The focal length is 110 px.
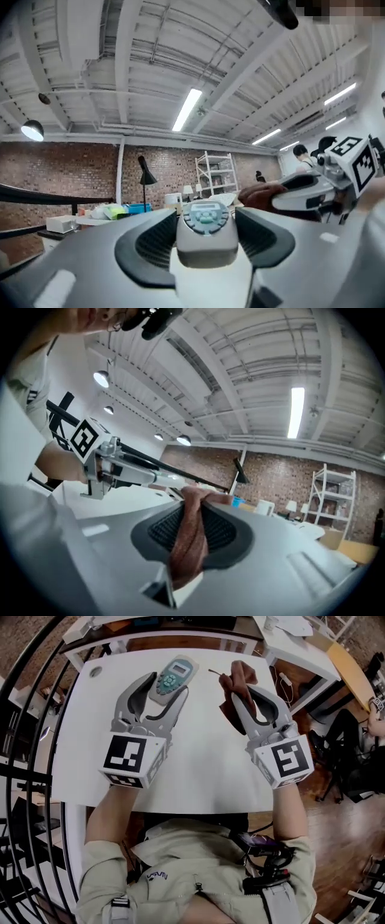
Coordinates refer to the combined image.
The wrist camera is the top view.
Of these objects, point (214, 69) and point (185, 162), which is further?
point (185, 162)

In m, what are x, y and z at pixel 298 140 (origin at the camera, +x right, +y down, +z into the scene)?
(5.336, -0.770, 3.894)

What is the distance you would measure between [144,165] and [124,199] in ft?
7.265

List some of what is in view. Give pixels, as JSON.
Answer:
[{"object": "remote control", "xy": [205, 230]}]

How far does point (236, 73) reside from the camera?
155.0 cm

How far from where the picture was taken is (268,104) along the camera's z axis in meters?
2.464

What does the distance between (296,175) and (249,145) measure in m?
4.717

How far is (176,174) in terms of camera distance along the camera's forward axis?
2.956 meters

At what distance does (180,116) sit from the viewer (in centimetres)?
201.5

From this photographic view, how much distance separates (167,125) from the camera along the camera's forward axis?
309.4 cm

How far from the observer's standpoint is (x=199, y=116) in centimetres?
265.3

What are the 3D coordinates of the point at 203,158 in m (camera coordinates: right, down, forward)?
(0.318, 0.119, 2.994)

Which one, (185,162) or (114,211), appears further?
(185,162)

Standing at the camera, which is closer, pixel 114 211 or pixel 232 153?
pixel 114 211

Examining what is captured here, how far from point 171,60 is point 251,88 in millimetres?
1833

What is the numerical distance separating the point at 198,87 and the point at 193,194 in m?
2.628

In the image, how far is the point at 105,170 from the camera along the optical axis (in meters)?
2.241

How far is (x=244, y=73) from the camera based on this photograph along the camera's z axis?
146.3cm
